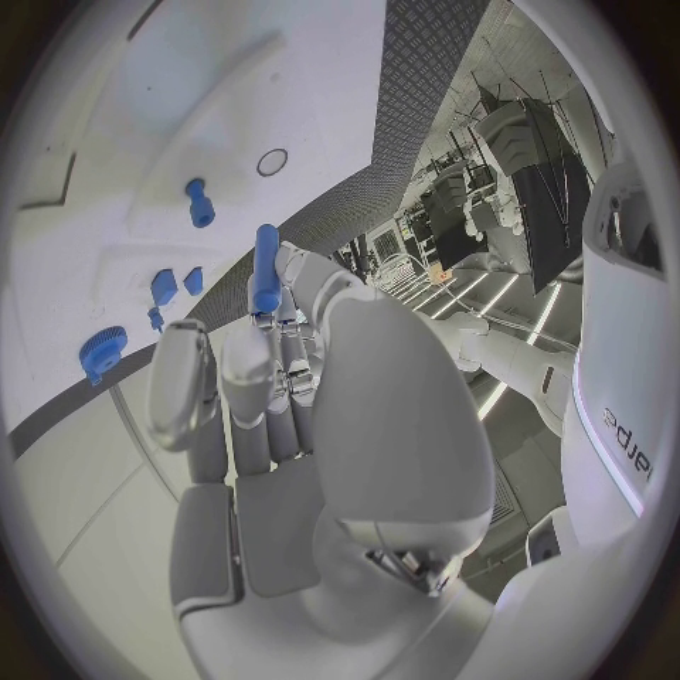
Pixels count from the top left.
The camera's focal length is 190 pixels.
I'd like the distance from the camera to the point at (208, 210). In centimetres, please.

approx. 8.0 cm

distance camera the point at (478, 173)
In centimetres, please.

approx. 128.9 cm

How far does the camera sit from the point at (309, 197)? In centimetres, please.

approx. 17.7 cm

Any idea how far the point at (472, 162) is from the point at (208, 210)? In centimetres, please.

approx. 235.8 cm

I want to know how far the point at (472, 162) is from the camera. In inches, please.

approx. 51.1 in

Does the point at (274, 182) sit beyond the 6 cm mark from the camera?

yes

